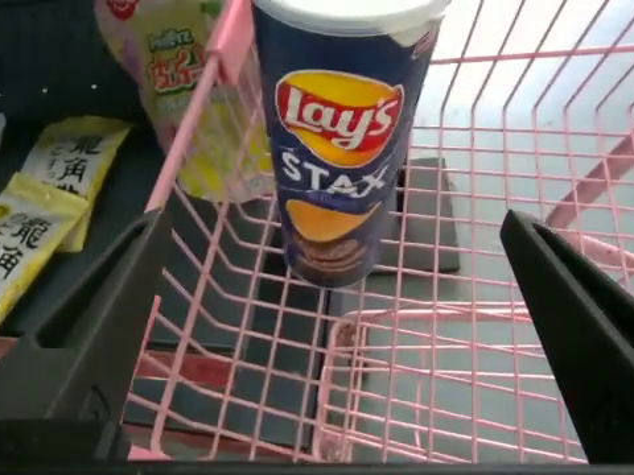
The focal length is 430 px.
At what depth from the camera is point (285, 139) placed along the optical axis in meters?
0.177

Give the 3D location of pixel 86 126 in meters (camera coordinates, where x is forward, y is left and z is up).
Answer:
(0.544, 0.297, 0.144)

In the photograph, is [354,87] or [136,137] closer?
[354,87]

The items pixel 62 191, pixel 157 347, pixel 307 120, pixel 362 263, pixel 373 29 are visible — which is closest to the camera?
pixel 373 29

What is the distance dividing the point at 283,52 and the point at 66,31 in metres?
0.429

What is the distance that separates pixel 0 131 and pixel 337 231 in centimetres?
58.1

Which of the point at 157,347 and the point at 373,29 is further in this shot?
the point at 157,347

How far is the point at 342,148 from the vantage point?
0.551ft

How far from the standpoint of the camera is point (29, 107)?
552 mm

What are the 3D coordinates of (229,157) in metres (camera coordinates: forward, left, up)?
(0.418, 0.086, 0.077)

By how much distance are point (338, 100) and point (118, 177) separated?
0.437m

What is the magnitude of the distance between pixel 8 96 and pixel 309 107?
57.0 cm

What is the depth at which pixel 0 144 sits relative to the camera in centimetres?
57.7

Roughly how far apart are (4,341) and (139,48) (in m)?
0.317

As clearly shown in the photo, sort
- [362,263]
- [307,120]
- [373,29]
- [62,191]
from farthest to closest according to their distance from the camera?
[62,191] → [362,263] → [307,120] → [373,29]

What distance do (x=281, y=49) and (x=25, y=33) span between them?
1.539 feet

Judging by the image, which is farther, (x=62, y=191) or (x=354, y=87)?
(x=62, y=191)

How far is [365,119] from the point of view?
155 mm

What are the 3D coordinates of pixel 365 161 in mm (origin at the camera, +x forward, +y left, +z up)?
(177, -19, 31)

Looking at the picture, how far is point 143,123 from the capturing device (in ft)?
1.773

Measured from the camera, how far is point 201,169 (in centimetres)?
43.2

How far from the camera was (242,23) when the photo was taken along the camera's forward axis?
27.7 centimetres

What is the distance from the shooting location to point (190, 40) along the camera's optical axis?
1.184 ft
